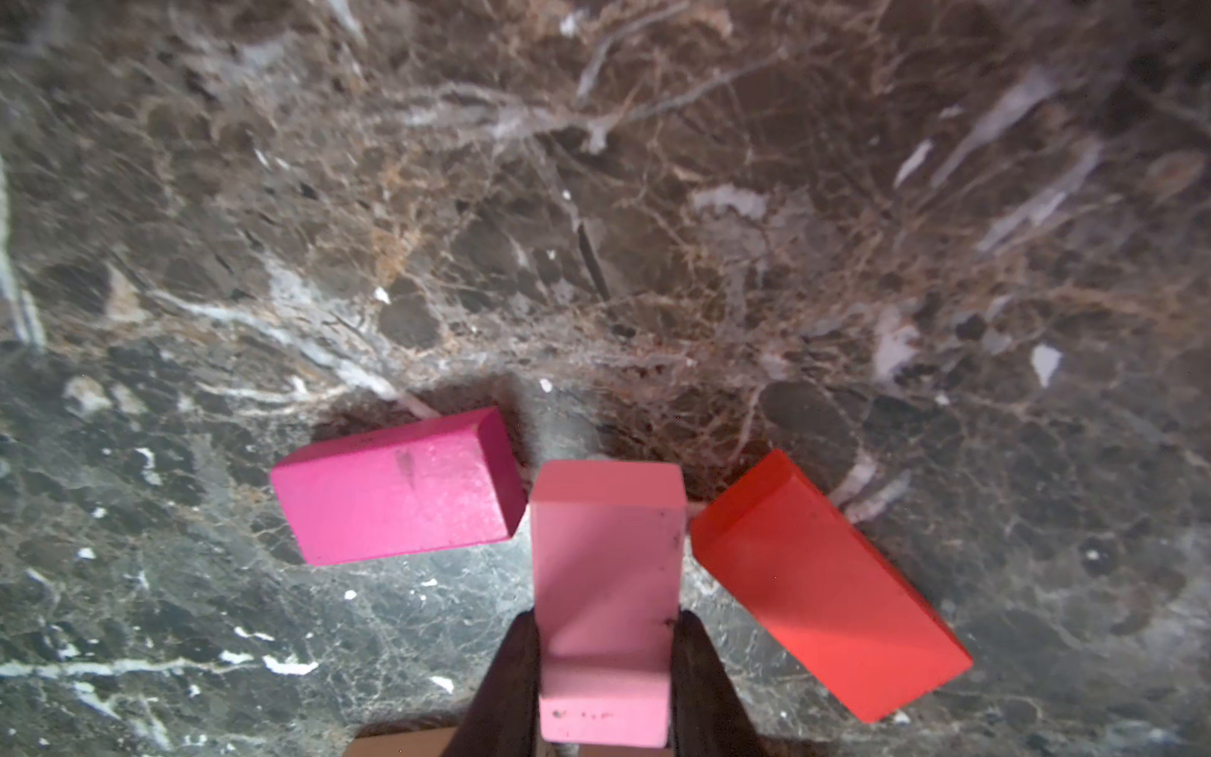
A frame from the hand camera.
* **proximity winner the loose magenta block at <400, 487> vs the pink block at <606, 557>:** pink block
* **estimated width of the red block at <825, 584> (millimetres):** 31
